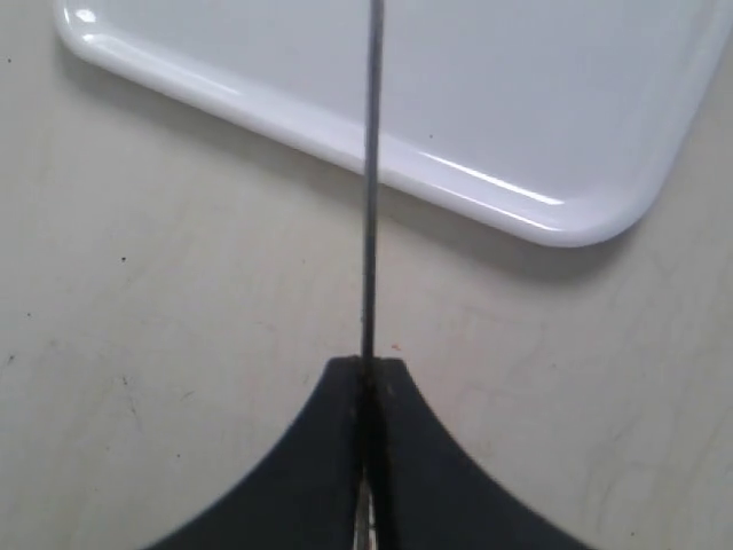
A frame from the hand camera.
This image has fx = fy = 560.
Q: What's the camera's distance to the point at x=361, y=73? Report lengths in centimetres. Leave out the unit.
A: 22.2
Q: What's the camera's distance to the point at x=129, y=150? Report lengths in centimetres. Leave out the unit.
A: 24.7
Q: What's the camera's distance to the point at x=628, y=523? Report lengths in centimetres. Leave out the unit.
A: 19.3
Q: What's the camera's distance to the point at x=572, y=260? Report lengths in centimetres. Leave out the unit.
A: 20.1
